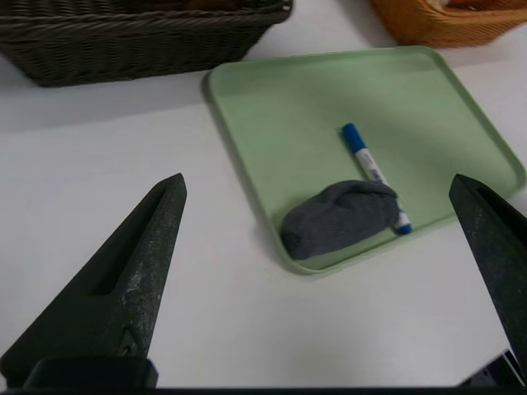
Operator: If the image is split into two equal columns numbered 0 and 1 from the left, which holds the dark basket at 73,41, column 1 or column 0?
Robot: Column 0
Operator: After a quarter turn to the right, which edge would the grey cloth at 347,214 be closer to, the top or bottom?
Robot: Bottom
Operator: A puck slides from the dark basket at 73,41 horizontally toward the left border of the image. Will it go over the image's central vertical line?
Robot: No
